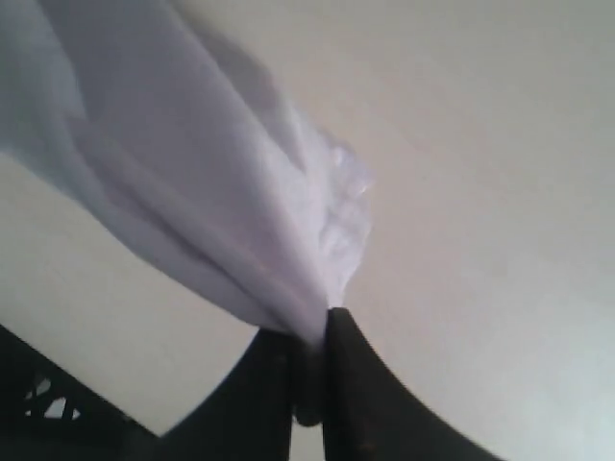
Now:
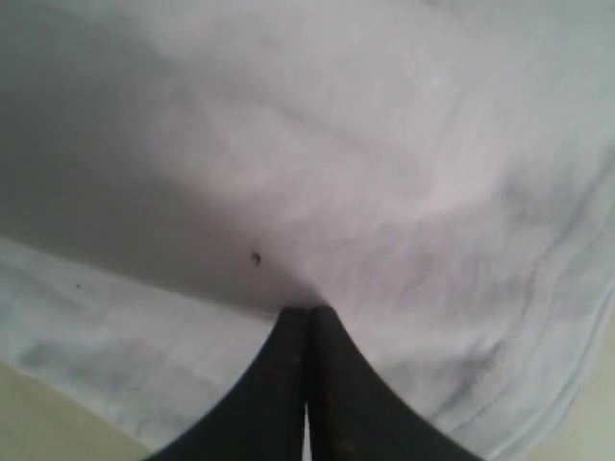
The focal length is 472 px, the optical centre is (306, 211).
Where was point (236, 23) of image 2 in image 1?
out of view
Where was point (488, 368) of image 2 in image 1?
[418, 97]
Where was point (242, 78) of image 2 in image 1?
out of view
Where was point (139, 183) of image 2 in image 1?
out of view
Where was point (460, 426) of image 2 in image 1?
[400, 124]
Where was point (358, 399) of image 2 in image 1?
on the gripper
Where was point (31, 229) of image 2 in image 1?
out of view
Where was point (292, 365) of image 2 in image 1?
on the gripper
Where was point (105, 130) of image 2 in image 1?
out of view
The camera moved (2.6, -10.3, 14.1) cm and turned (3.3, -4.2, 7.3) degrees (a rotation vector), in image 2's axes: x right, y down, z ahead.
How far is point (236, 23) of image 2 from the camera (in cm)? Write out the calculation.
Same point in image 1: out of view, so can't triangulate
Depth by eye ≈ 11.2 cm
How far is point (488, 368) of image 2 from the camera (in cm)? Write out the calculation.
Same point in image 1: (418, 97)
Lens distortion: small
With the camera's turn undone = (418, 97) rotated by (-3.3, 4.2, -7.3) degrees = (440, 108)
Parallax in y = 108 − 368 = -260 px
Pixels from centre = 108 − 211 = -103 px
Depth = (focal length × move down − pixels from centre × move ahead) / parallax = (472 × (-10.3) − (-103) × 14.1) / (-260) = (-4861.6 − (-1452.3)) / (-260) = -3409.3 / (-260) = 13.1 cm
